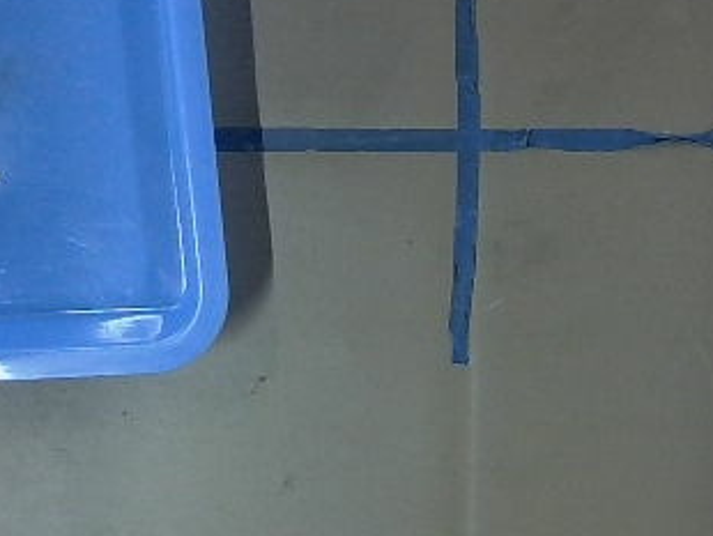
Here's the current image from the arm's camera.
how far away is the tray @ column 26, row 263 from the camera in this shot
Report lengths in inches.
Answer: 19.6
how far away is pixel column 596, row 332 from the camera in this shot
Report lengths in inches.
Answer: 19.0
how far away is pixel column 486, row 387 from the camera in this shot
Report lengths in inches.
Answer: 19.3
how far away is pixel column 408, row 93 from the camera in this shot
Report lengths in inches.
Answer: 18.6
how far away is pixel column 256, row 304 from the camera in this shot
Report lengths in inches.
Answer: 19.4
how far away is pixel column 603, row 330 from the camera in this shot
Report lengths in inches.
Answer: 19.0
